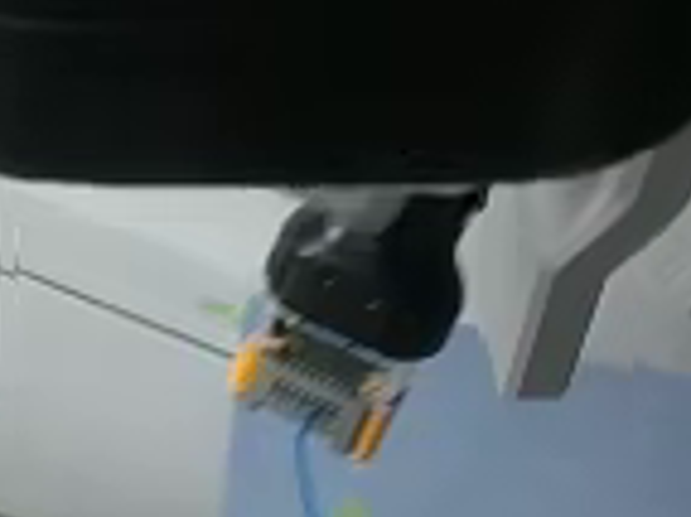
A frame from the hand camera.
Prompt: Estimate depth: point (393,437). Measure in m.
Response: 1.243 meters

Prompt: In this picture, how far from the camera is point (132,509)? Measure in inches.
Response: 51.8 inches

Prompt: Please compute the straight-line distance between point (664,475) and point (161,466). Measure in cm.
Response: 43.0 centimeters

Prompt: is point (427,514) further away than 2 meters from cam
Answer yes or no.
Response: no

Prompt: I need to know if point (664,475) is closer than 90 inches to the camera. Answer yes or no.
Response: yes

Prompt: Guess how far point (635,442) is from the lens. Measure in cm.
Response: 130.7 centimeters

